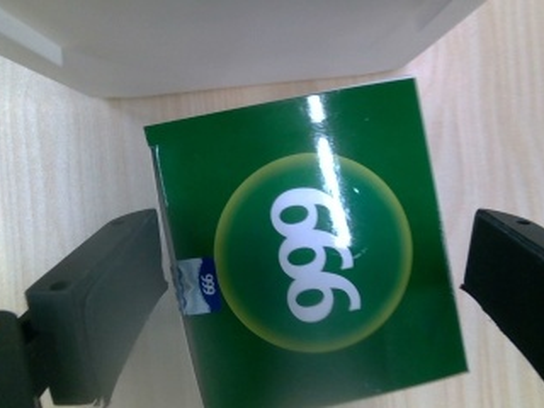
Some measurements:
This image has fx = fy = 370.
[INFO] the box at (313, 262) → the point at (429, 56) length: 12.9 centimeters
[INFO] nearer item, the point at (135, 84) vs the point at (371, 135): the point at (371, 135)
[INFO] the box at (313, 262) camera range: 9.9 centimeters
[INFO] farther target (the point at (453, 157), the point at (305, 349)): the point at (453, 157)
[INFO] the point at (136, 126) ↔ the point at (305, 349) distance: 12.9 centimeters
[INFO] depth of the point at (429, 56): 17.3 centimeters
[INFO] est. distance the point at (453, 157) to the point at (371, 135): 9.5 centimeters
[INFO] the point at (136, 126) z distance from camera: 17.5 centimeters
